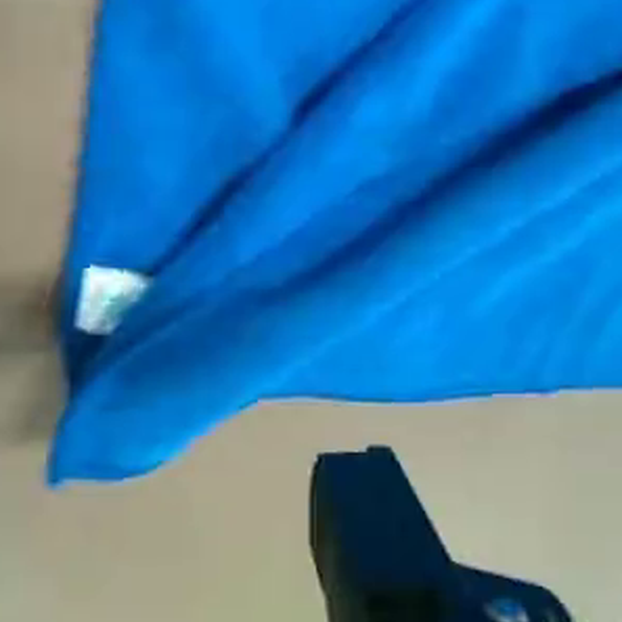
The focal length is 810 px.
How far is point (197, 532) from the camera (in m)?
0.330
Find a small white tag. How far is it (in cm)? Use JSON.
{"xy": [109, 298], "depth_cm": 26.7}
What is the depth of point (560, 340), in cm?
35.2
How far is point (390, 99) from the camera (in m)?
0.272
